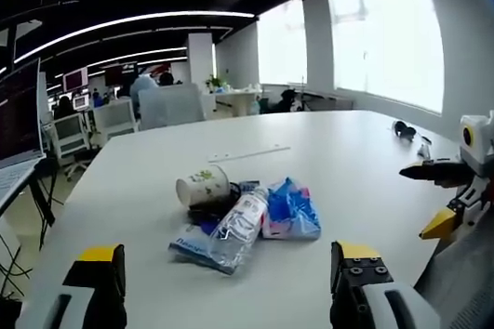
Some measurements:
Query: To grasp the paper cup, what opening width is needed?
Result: The physical width of the paper cup comes out to 61 mm.
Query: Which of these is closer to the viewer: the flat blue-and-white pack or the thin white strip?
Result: Between the flat blue-and-white pack and the thin white strip, the one closer to the camera is the flat blue-and-white pack.
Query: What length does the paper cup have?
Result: The true length of the paper cup, not its pixel size, is 99 mm.
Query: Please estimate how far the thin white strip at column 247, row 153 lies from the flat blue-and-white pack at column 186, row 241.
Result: From the thin white strip to the flat blue-and-white pack it is 407 mm.
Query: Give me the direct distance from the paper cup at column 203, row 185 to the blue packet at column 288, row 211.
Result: distance from the paper cup to the blue packet is roughly 151 mm
